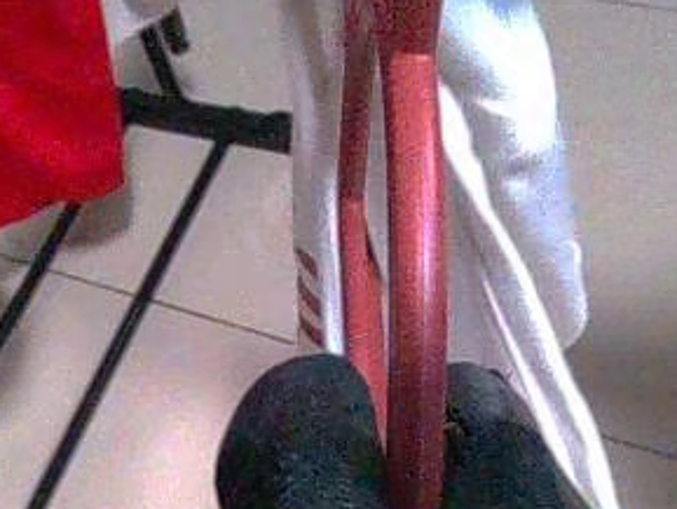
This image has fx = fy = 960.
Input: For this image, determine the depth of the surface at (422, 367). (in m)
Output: Estimated at 0.068 meters.
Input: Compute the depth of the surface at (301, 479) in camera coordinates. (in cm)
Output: Somewhere near 6.8 centimeters.
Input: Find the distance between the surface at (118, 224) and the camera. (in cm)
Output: The camera is 107.6 centimeters from the surface at (118, 224).
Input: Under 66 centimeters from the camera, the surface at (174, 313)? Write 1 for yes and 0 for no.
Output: 0
